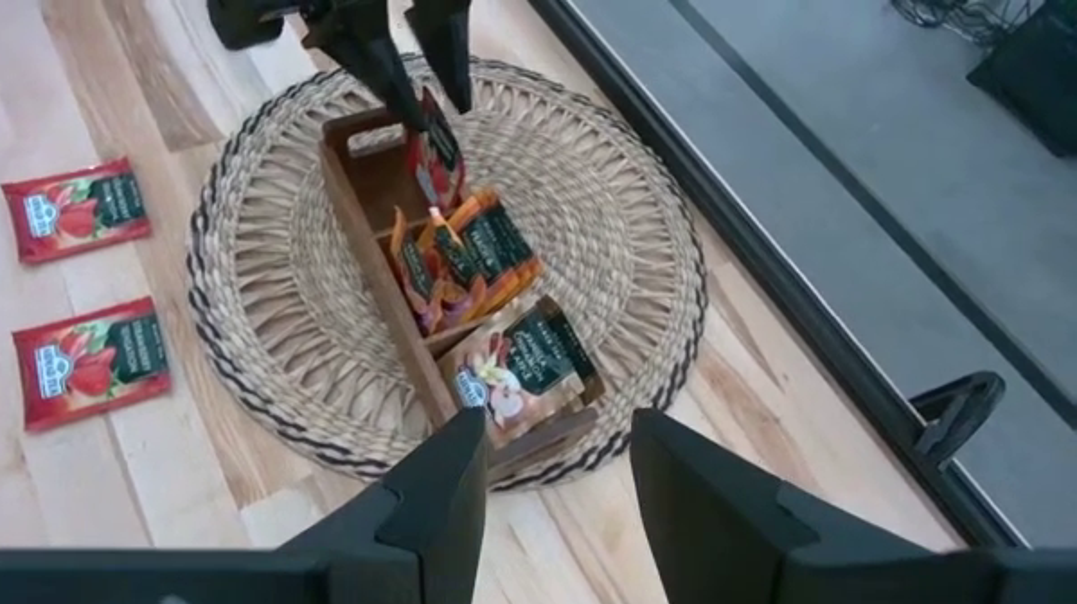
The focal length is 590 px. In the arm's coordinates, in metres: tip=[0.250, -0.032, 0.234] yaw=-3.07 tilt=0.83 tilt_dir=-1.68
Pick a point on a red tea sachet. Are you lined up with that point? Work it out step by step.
Red tea sachet: at (92, 356)
Where the gripper would land, going straight down: (440, 551)
Error right in the picture ≈ -0.209 m
Error up in the picture ≈ 0.103 m
Picture right, in the arm's axes = (cos(yaw), sin(yaw)) = (cos(-3.07), sin(-3.07)) = (-0.997, -0.072)
Picture up, in the arm's axes = (-sin(yaw), cos(yaw)) = (0.072, -0.997)
Move = error right · picture right + error up · picture up = -0.209 · (-0.997, -0.072) + 0.103 · (0.072, -0.997) = (0.216, -0.088) m
Target = tip + move = (0.250, -0.032) + (0.216, -0.088) = (0.466, -0.120) m
Length of the move = √(0.216² + (-0.088)²) = 0.233 m
Lined up (within 0.02 m)? 0.233 ≥ 0.02, so no
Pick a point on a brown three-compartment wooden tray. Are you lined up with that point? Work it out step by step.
Brown three-compartment wooden tray: at (371, 186)
Where the gripper would land, going straight down: (440, 551)
Error right in the picture ≈ -0.060 m
Error up in the picture ≈ 0.232 m
Picture right, in the arm's axes = (cos(yaw), sin(yaw)) = (cos(-3.07), sin(-3.07)) = (-0.997, -0.072)
Picture up, in the arm's axes = (-sin(yaw), cos(yaw)) = (0.072, -0.997)
Move = error right · picture right + error up · picture up = -0.060 · (-0.997, -0.072) + 0.232 · (0.072, -0.997) = (0.077, -0.227) m
Target = tip + move = (0.250, -0.032) + (0.077, -0.227) = (0.327, -0.259) m
Length of the move = √(0.077² + (-0.227)²) = 0.240 m
Lined up (within 0.02 m)? 0.240 ≥ 0.02, so no
